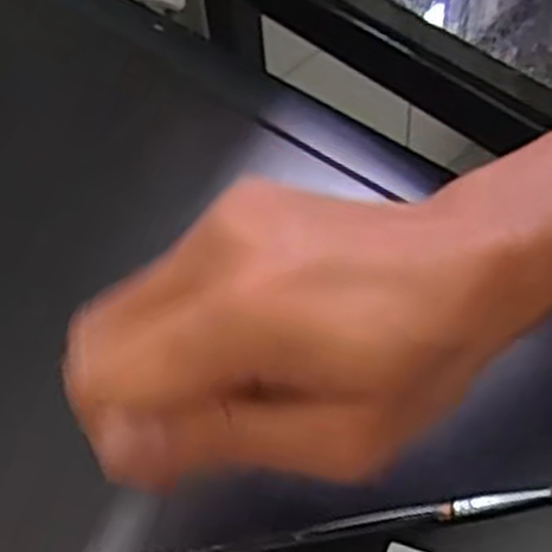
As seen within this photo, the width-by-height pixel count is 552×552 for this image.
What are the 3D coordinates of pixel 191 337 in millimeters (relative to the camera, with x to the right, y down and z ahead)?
(-22, 16, 263)

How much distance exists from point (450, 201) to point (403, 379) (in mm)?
74

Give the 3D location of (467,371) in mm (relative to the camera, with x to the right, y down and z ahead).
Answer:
(60, 29, 291)

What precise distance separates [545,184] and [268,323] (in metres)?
0.115

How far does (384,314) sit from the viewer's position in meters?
0.271

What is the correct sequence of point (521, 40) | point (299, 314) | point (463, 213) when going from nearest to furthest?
1. point (299, 314)
2. point (463, 213)
3. point (521, 40)

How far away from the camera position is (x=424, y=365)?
276mm

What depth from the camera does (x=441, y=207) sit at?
315mm

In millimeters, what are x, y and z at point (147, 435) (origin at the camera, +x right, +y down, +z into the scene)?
(-34, 42, 267)

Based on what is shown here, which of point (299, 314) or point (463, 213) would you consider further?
point (463, 213)

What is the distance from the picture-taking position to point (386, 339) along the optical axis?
269 mm

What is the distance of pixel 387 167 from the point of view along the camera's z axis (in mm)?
475

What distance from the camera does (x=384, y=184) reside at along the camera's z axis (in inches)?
18.52

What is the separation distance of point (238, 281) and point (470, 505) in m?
0.158

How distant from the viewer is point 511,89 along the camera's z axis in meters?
0.420

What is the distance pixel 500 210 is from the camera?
0.310 metres

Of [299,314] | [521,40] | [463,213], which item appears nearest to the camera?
[299,314]

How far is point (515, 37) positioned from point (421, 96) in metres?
0.060

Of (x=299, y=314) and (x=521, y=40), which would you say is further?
(x=521, y=40)

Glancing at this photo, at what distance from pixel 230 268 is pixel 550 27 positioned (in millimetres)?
241

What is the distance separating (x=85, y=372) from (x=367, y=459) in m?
0.083

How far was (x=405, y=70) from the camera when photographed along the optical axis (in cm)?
46.0
